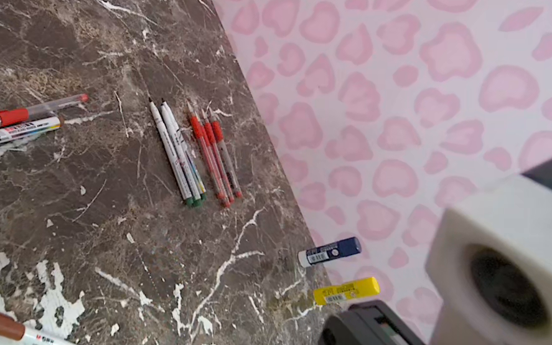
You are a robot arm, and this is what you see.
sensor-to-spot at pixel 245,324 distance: 53 cm
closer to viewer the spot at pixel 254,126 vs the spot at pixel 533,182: the spot at pixel 533,182
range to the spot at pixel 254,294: 58 cm
